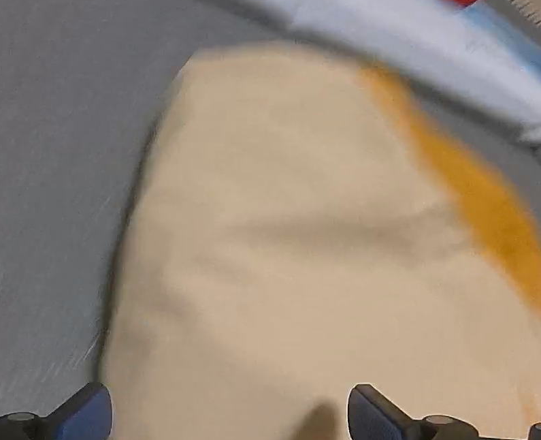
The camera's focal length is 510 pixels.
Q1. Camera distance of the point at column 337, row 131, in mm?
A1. ~254 mm

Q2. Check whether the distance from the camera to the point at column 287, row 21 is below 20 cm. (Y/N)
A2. N

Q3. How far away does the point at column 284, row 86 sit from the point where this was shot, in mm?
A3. ~259 mm

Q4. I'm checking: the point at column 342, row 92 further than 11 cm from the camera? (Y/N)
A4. Y

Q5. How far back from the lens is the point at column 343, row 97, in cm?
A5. ~26.8 cm

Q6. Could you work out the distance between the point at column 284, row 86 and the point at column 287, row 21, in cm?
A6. ~25.3 cm

